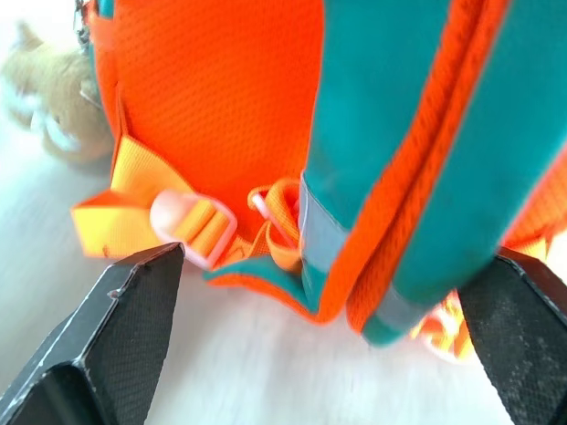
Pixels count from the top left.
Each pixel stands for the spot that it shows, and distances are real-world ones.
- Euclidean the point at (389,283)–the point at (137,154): 4 inches
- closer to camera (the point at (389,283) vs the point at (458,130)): the point at (458,130)
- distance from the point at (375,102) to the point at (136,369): 3 inches
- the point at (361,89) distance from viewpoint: 3 inches
